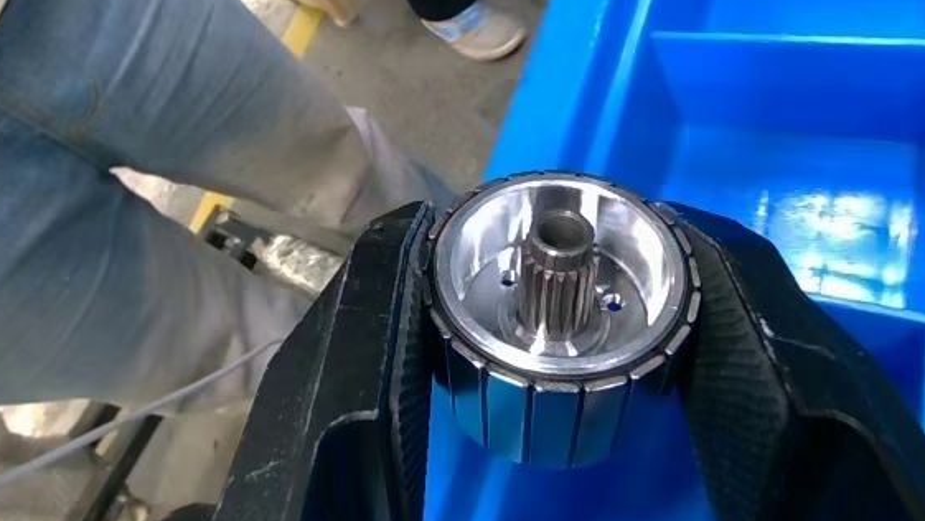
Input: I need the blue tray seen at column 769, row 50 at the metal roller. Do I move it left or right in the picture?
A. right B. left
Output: B
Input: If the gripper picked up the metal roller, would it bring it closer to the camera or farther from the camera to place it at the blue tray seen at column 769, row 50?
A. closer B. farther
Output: B
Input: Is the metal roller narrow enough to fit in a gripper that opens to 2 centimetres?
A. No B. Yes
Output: A
